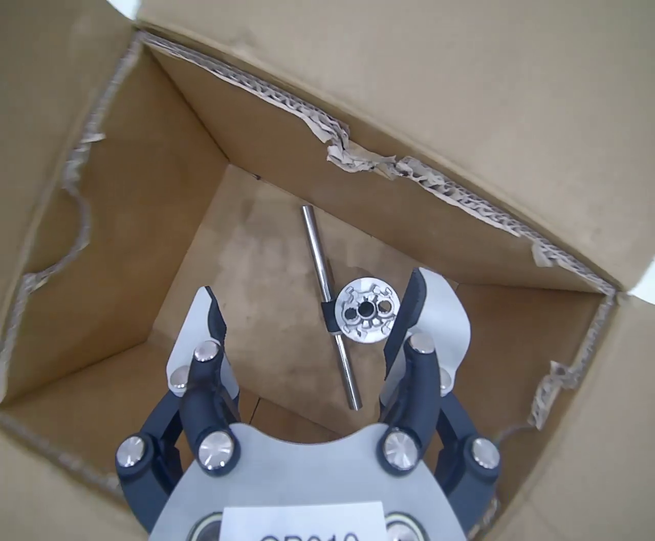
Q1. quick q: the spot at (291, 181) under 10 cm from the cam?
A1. no

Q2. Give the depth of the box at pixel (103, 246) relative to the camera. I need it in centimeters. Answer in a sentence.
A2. The box at pixel (103, 246) has a depth from the camera of 16.6 cm.

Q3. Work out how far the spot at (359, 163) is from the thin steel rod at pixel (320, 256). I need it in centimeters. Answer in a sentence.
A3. The straight-line distance between the spot at (359, 163) and the thin steel rod at pixel (320, 256) is 14.4 cm.

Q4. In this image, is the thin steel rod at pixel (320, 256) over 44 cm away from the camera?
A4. no

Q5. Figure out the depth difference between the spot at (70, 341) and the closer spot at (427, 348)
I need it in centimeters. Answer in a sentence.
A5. Behind the spot at (427, 348), at a greater camera distance, sits the spot at (70, 341), by 9.5 cm.

